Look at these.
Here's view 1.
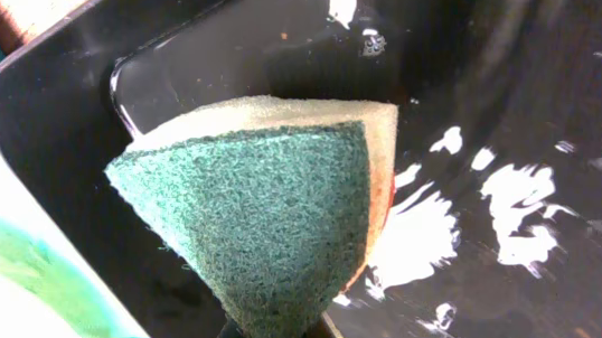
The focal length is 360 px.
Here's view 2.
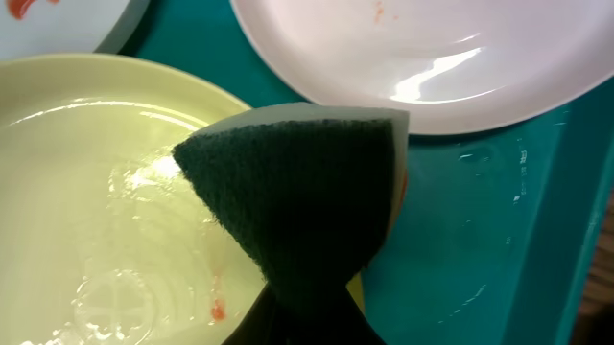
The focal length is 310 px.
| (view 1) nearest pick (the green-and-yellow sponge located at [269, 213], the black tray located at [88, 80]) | The green-and-yellow sponge |
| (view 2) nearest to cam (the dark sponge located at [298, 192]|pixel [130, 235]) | The dark sponge located at [298, 192] |
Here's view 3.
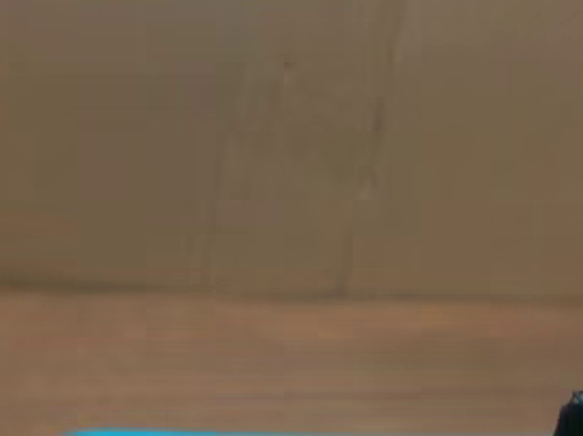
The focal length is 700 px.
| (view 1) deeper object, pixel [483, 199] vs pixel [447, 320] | Pixel [447, 320] |
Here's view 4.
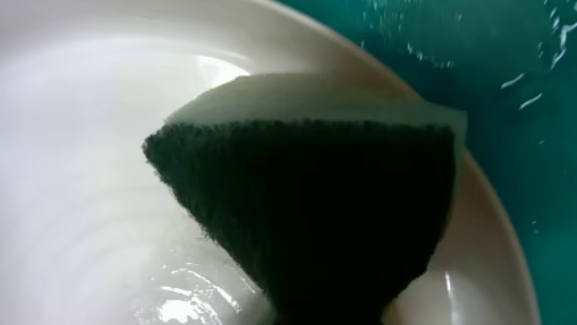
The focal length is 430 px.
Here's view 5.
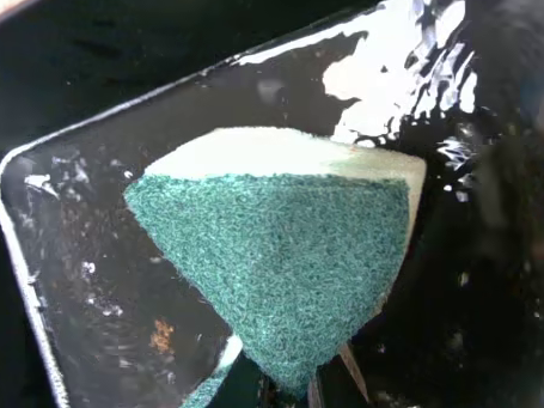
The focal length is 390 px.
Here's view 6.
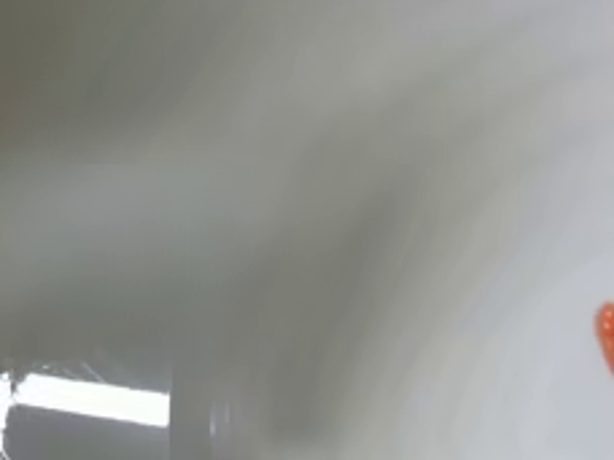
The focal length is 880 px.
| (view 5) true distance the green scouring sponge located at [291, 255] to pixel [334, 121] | 4 centimeters |
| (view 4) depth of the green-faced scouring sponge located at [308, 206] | 7 centimeters |
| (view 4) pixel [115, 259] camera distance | 13 centimeters |
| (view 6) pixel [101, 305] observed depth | 9 centimeters |
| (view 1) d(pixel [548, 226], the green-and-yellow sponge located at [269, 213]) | 10 centimeters |
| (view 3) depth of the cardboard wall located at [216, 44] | 59 centimeters |
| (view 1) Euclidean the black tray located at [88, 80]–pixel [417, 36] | 11 centimeters |
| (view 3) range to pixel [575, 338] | 72 centimeters |
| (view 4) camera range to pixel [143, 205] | 12 centimeters |
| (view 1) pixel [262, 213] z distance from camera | 6 centimeters |
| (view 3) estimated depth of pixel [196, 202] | 64 centimeters |
